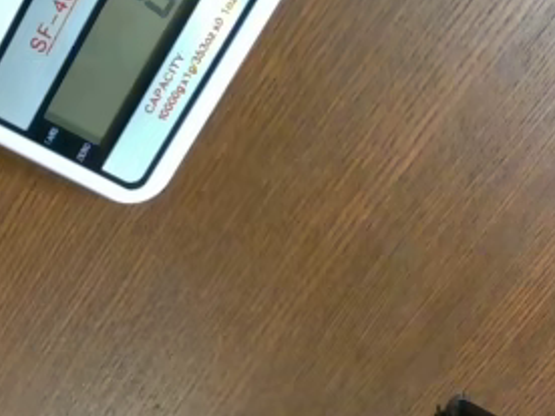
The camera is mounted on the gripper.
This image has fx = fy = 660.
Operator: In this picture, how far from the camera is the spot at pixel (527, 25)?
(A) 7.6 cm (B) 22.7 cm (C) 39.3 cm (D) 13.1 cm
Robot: B
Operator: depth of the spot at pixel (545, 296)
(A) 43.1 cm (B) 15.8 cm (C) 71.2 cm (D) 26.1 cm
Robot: D
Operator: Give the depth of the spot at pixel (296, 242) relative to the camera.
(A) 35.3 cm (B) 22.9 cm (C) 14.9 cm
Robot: B
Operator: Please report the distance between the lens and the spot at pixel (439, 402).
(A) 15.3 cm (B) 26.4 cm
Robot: B
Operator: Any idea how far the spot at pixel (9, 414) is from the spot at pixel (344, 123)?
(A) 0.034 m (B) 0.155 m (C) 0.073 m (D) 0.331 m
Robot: B
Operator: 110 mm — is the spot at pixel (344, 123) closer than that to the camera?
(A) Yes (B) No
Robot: B
